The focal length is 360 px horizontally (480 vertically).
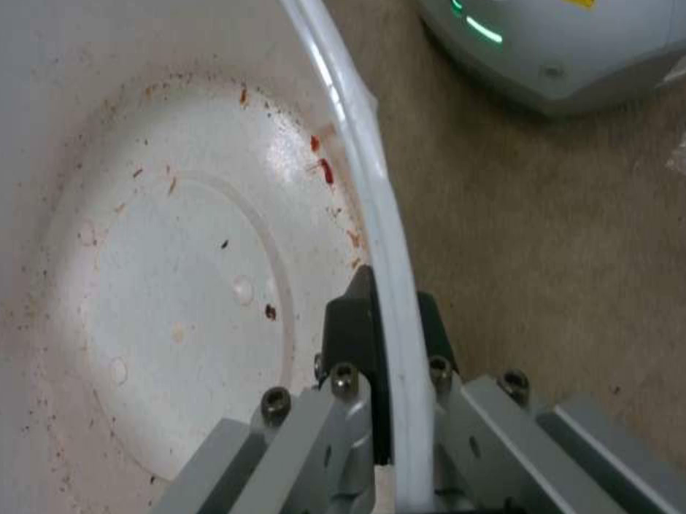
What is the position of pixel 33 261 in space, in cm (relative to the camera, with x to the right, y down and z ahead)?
(-17.5, 0.2, 20.0)

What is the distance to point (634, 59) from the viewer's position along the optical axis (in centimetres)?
44.7

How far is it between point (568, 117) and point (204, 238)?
666 millimetres

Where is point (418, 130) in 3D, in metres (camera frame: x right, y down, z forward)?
(0.147, -0.184, 0.695)

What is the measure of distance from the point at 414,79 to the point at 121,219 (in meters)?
0.609

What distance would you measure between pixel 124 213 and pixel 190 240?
43 mm

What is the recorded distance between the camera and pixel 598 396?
628 millimetres

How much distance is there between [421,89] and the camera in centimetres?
69.2

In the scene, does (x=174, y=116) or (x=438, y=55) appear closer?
(x=174, y=116)

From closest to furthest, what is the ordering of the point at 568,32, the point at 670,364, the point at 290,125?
the point at 290,125
the point at 568,32
the point at 670,364

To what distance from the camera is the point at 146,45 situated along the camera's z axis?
0.594 feet

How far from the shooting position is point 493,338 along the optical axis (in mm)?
667

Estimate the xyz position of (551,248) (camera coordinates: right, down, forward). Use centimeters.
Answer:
(37.5, -1.2, 63.8)

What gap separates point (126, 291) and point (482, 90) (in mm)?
650

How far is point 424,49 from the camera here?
0.691m

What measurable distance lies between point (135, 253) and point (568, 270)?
67.3 centimetres

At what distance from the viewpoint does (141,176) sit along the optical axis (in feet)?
0.666

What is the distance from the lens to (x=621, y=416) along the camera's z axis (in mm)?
623

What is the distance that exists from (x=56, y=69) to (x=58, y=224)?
64 mm

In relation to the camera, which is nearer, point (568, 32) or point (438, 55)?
point (568, 32)

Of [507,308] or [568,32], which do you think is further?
[507,308]

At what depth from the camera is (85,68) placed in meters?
0.183

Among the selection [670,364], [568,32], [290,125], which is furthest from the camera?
[670,364]
